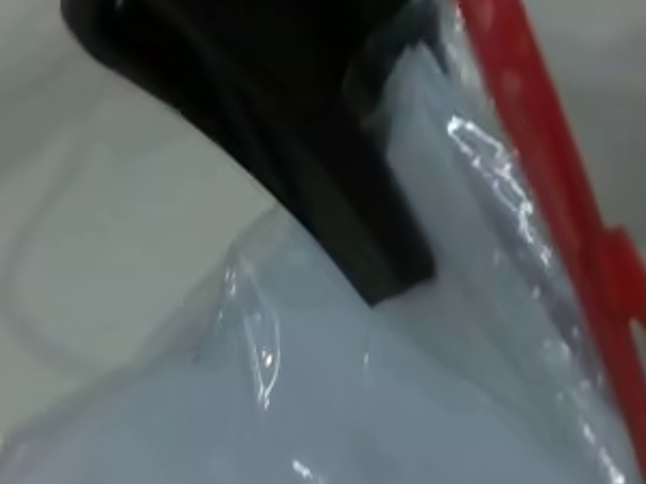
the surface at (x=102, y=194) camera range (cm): 33.3
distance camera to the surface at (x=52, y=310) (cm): 31.9
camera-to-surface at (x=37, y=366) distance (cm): 31.1
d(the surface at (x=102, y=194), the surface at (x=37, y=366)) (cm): 4.9
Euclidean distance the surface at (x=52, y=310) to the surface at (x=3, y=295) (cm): 1.8
